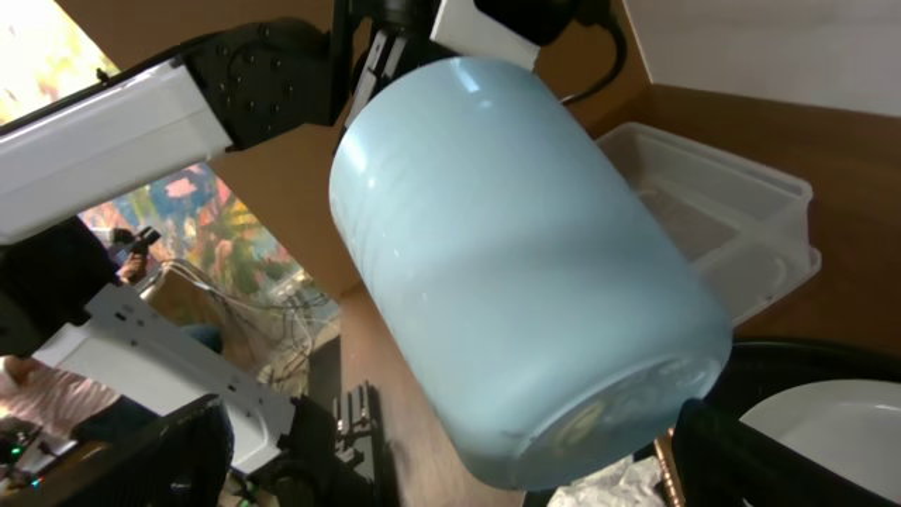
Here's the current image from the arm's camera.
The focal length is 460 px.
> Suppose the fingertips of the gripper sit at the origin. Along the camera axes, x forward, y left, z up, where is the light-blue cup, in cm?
[-1.9, -1.9, 2.3]
